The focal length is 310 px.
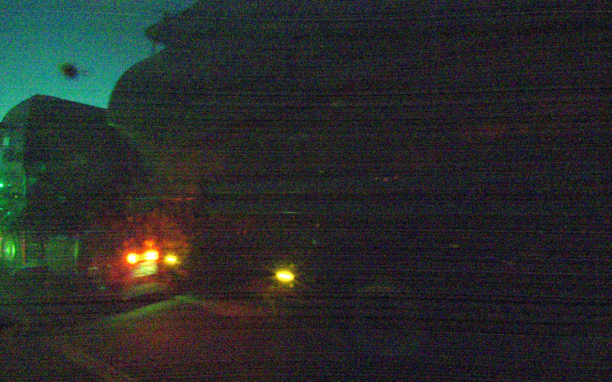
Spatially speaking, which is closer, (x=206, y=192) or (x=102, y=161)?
(x=206, y=192)

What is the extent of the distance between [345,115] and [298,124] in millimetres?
451

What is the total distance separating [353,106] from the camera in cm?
250

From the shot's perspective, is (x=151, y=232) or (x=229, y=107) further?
(x=151, y=232)

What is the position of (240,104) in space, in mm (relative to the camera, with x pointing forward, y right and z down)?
(3093, -654, -876)

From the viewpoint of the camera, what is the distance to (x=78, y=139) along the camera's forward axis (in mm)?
6258

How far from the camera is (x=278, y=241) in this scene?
356 cm

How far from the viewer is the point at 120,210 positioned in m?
7.00

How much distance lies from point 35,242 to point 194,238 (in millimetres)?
3468

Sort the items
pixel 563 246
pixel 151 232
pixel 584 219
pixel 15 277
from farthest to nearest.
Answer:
1. pixel 15 277
2. pixel 151 232
3. pixel 563 246
4. pixel 584 219

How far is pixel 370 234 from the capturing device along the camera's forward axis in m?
2.97

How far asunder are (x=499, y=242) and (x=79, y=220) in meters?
7.09

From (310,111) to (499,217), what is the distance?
162 centimetres

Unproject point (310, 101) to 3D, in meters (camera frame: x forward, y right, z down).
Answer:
(2.67, 0.04, -0.78)

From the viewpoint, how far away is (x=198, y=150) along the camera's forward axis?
11.8ft

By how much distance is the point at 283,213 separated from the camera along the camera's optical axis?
2.83 m

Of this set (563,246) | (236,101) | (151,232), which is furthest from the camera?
(151,232)

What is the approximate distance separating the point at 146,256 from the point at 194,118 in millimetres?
1803

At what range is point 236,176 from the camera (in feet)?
11.1

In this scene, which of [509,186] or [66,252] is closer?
[509,186]

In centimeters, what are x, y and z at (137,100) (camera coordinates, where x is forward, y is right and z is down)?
(402, -217, -120)

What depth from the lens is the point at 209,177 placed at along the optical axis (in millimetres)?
3718

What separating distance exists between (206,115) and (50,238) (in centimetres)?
452
